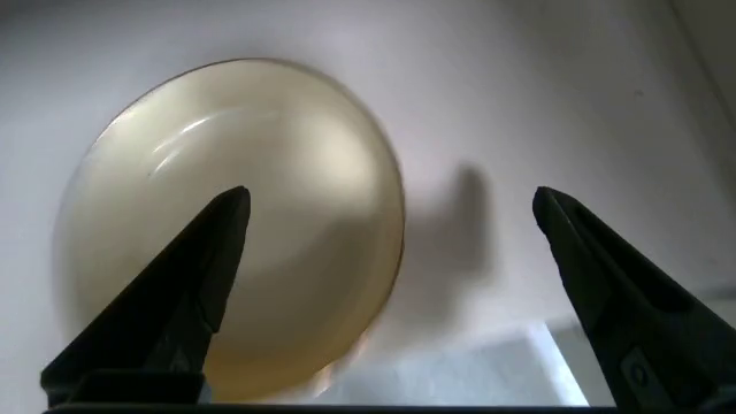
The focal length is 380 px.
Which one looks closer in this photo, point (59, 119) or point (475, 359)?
point (475, 359)

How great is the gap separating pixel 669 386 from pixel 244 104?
0.179 metres

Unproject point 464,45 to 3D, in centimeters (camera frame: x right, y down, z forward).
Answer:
(4.7, -7.8, 18.1)

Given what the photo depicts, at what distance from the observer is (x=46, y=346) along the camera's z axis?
17.4 cm

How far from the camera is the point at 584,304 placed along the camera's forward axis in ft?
0.309

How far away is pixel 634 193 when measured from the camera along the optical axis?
151 mm

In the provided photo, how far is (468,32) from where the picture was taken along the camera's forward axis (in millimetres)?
183

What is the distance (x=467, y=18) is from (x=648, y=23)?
0.250 ft

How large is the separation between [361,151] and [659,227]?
0.409 ft

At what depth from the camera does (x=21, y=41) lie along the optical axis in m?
0.228

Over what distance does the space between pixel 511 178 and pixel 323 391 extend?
0.119 meters

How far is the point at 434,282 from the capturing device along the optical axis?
0.156 metres

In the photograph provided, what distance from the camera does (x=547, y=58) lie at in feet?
0.564

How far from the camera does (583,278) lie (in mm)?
94

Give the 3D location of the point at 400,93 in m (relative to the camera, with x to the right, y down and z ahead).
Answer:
(0.017, -0.054, 0.181)

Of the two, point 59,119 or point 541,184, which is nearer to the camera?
point 541,184

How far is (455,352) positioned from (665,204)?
10.1cm

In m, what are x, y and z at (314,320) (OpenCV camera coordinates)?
(-0.022, 0.049, 0.162)

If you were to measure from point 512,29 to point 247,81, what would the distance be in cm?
12.8

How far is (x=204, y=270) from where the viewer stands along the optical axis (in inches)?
3.39

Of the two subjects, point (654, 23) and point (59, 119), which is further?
point (59, 119)
